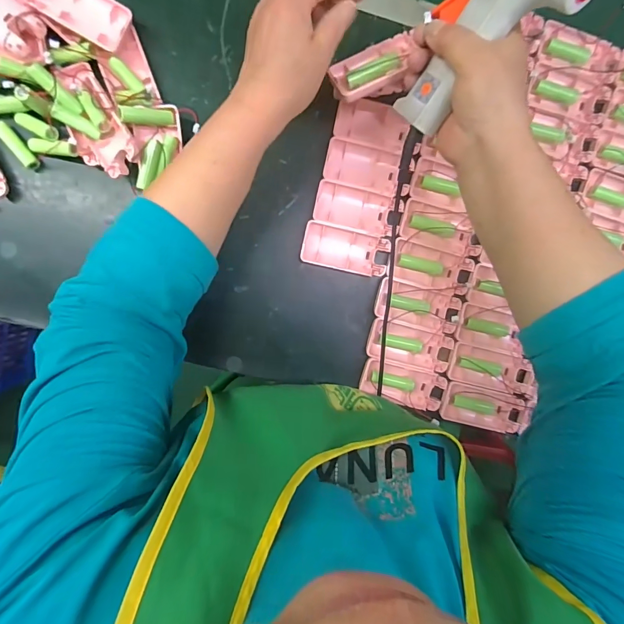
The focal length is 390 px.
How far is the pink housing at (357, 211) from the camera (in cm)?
42.8
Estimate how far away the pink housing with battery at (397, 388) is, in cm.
43.9
